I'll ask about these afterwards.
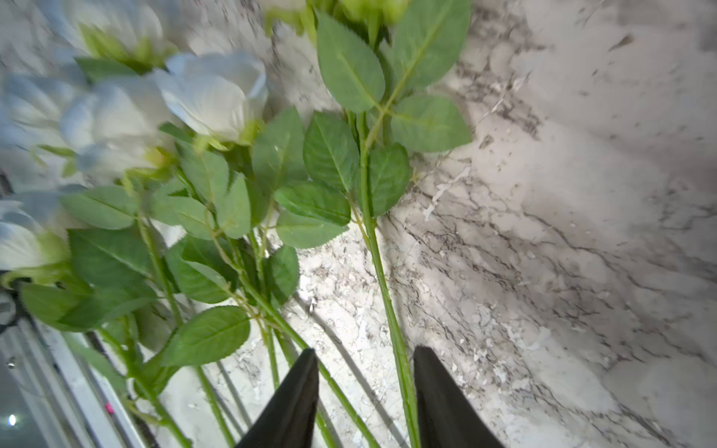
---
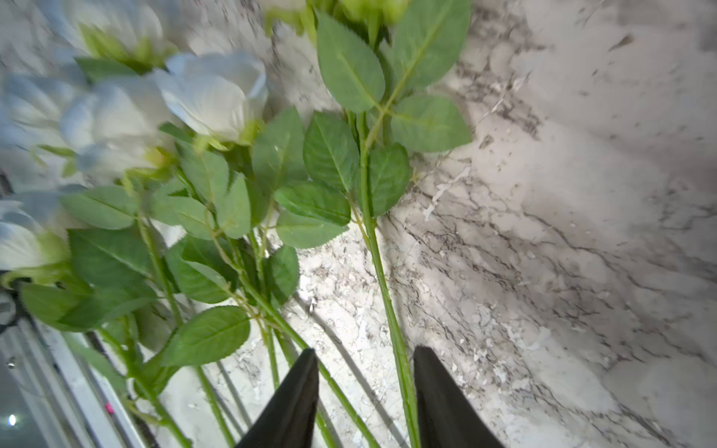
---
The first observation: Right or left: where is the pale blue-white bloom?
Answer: left
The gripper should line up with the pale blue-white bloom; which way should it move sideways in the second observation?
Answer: left
